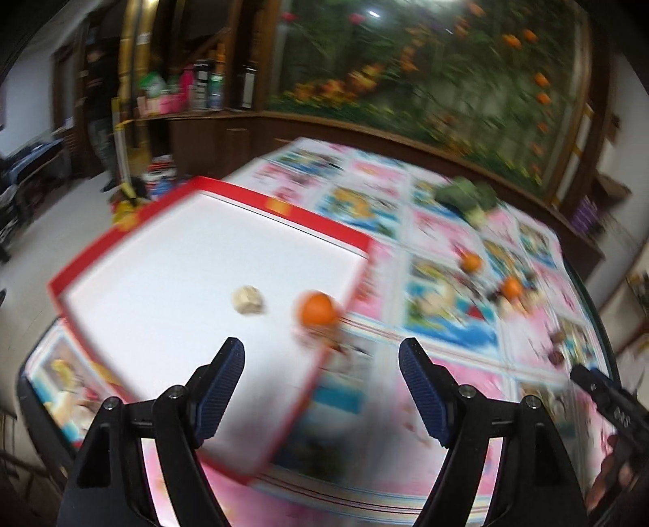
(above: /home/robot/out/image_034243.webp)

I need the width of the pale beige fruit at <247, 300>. Approximately 1.1 inches
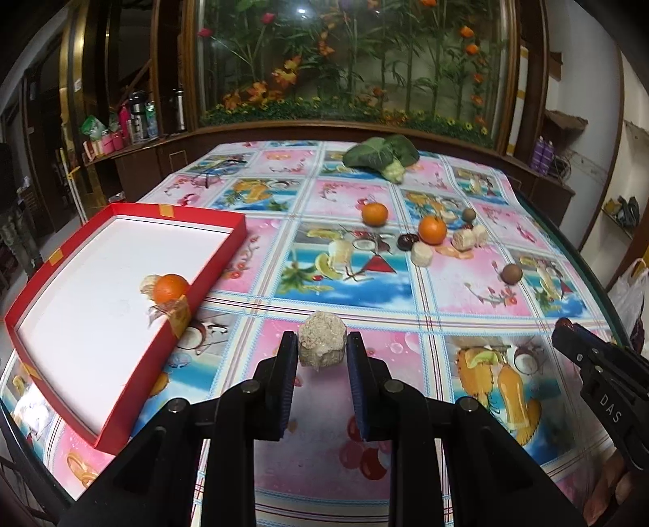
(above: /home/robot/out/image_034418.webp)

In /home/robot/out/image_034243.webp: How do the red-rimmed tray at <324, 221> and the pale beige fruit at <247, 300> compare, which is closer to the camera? The pale beige fruit
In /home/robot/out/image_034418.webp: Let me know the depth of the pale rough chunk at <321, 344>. Approximately 4.5 inches
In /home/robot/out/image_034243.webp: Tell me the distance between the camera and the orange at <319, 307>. Approximately 7.4 inches
